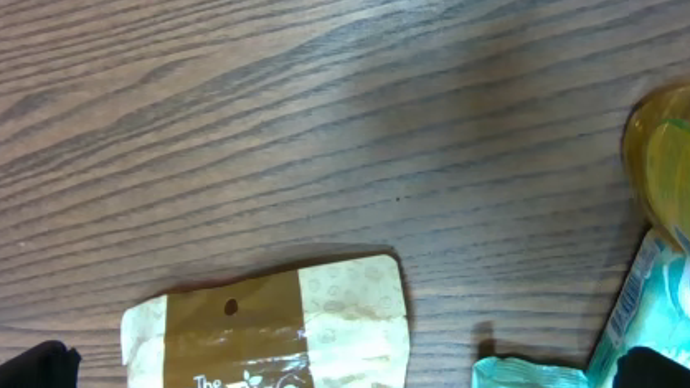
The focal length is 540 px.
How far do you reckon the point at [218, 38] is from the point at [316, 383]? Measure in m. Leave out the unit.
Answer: 0.153
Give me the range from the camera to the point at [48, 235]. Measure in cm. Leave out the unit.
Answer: 28.0
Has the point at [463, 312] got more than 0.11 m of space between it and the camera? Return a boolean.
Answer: true
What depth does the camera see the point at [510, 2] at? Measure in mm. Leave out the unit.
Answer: 195
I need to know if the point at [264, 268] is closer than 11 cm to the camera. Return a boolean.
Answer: false
